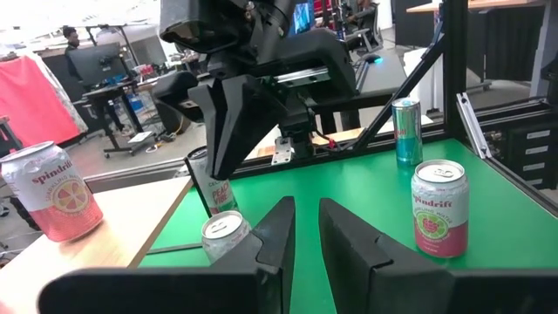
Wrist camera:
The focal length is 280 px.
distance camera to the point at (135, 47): 4484mm
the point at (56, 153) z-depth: 340mm
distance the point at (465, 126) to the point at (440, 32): 203mm
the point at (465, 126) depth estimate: 608mm
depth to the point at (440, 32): 574mm
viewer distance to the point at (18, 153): 333mm
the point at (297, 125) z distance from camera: 682mm
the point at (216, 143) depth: 226mm
